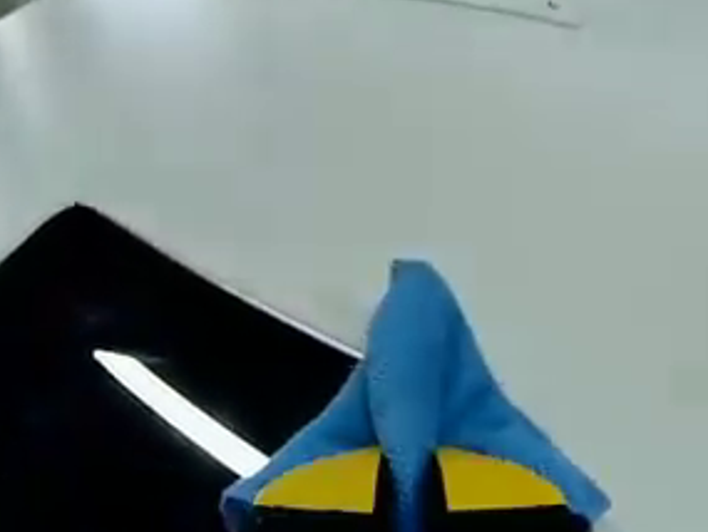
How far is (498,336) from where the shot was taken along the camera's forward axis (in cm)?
16.2

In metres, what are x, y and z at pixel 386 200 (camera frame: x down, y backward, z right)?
(-0.026, -0.210, 0.013)

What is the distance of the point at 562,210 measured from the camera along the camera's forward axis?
0.642 ft

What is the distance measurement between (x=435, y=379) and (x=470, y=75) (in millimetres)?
206

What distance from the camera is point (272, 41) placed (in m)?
0.34

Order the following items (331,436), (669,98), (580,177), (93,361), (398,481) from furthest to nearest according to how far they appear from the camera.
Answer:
(669,98)
(580,177)
(93,361)
(331,436)
(398,481)

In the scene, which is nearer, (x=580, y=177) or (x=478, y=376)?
(x=478, y=376)

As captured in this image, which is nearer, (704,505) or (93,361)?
(704,505)

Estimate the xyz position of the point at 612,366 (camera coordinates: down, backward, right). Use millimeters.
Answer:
(33, -147, 79)

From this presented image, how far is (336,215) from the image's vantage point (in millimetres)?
208

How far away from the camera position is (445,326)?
5.21 inches

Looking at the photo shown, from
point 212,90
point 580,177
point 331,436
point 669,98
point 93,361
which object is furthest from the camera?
point 212,90

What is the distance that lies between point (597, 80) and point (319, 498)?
0.879ft

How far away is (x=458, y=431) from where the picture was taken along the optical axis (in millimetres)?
120

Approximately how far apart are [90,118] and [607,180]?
0.30 meters

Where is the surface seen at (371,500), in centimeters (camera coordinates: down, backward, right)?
(4.2, -8.7, 0.3)

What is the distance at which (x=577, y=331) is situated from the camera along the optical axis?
15.8cm

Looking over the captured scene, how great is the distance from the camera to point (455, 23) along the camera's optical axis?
0.33 m

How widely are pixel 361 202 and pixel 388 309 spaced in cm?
8.3

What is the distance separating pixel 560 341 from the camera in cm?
15.7

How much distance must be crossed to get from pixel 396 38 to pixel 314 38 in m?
0.06

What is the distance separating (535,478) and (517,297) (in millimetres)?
86

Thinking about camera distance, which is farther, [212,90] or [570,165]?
[212,90]
